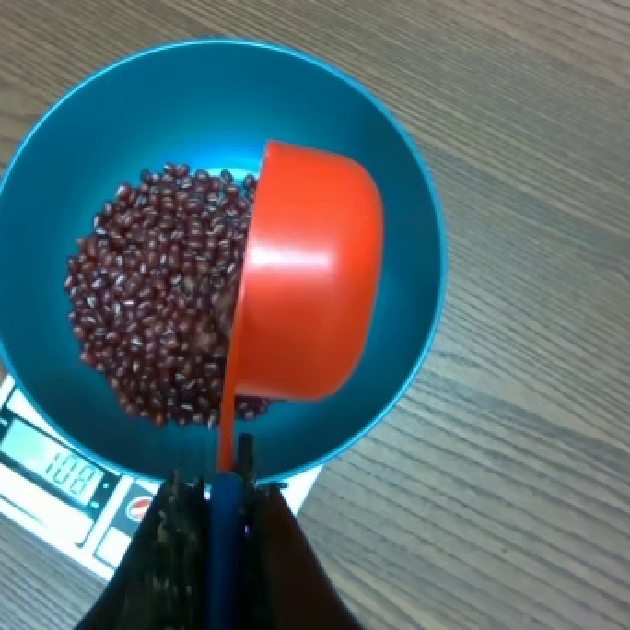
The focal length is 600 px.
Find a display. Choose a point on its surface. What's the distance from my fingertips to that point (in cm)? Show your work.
Where the fingertips would meet: at (237, 516), depth ~ 9.5 cm
Display: at (35, 452), depth ~ 28.7 cm
Ahead = object depth - fingertip depth = 28.7 - 9.5 = 19.2 cm
Right of the fingertips ~ -9.7 cm
Down from the fingertips ~ 4.0 cm
Total distance = sqrt(ahead**2 + right**2 + down**2) = sqrt(19.2**2 + (-9.7)**2 + 4.0**2) = 21.9 cm
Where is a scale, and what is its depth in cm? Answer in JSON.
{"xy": [78, 501], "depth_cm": 28.3}
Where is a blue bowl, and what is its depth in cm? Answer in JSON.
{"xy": [192, 102], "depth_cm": 25.7}
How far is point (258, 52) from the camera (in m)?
0.230
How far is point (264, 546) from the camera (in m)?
0.070
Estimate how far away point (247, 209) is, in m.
0.274
